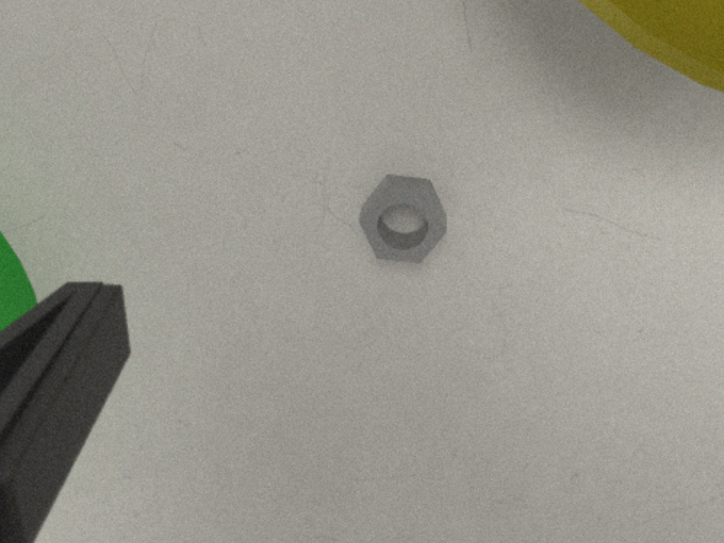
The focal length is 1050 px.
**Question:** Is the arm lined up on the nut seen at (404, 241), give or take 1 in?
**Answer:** No.

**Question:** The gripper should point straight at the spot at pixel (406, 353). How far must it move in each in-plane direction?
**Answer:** Roughly 0.7 in to the left and 3.0 in down.

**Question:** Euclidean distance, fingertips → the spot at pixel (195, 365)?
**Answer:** About 6.1 in.

